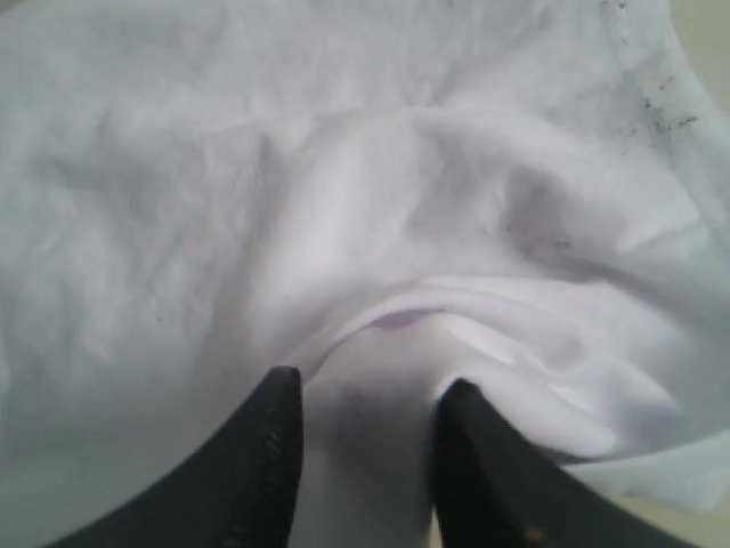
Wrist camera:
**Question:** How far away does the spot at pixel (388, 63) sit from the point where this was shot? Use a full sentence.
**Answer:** The range from the camera to the spot at pixel (388, 63) is 224 mm.

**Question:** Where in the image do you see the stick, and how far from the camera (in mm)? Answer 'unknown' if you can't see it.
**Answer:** unknown

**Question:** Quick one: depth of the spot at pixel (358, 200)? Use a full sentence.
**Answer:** In camera coordinates, the spot at pixel (358, 200) has a depth of 215 mm.

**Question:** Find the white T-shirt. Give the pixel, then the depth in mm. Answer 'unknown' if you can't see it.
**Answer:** (343, 171), 216 mm

